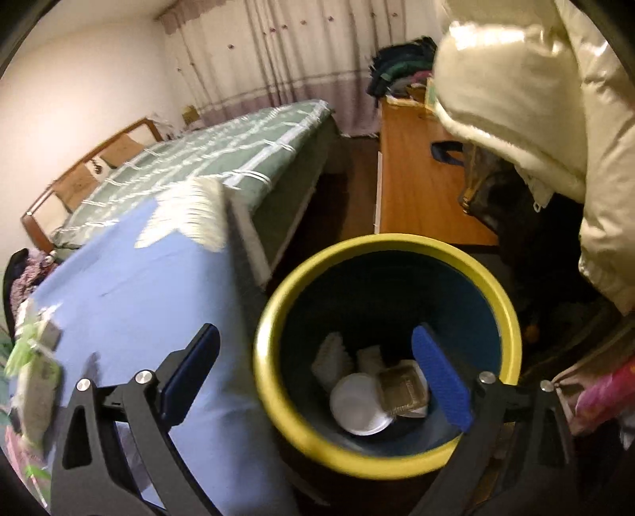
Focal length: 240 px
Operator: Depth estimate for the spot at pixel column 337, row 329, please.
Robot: That's 317 mm.
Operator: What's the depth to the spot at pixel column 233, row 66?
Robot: The camera is 2115 mm from the spot at pixel column 233, row 66.
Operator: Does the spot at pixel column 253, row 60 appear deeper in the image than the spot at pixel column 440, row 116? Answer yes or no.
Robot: yes
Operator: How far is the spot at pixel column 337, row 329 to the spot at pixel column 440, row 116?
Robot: Just about 318 mm.
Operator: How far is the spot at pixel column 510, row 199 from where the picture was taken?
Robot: I'd say 336 mm.
